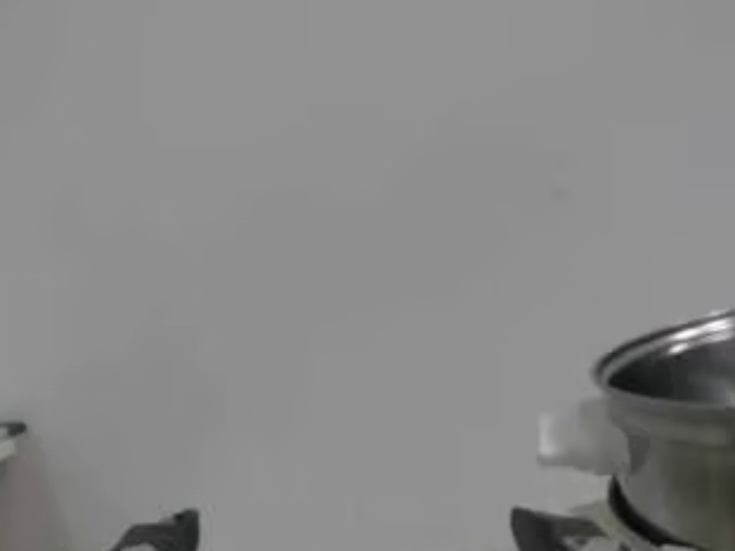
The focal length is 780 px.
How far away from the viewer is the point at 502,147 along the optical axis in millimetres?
720

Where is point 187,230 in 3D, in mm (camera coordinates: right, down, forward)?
(-169, -41, 726)

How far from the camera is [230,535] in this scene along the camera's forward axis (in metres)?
0.737

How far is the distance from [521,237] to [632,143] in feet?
0.411

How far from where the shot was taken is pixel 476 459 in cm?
73.1

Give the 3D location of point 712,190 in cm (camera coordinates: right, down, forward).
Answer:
(30.2, -7.2, 71.7)

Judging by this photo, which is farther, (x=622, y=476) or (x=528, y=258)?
(x=528, y=258)

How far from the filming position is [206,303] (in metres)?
0.728

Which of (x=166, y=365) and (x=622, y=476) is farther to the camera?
(x=166, y=365)

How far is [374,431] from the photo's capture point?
2.399 ft

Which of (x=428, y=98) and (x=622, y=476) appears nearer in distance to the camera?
(x=622, y=476)

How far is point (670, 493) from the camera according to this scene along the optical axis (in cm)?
35.8

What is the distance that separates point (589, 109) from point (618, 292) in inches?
6.41

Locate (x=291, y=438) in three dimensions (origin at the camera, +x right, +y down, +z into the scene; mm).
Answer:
(-73, 156, 732)

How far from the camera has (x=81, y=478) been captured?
0.736 metres

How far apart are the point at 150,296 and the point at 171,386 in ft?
0.289

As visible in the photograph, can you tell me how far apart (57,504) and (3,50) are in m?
0.437

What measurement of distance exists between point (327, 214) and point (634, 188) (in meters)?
0.274

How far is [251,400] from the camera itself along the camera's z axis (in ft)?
2.399

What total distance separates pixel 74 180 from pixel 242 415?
0.272 meters

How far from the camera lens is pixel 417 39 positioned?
718 millimetres
